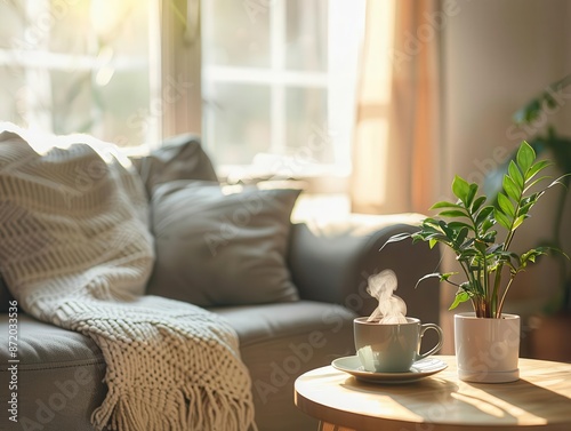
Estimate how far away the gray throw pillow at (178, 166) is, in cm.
262.7
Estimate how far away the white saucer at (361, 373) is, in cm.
146.0
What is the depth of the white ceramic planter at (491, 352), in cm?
145.7
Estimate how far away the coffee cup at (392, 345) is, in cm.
146.2
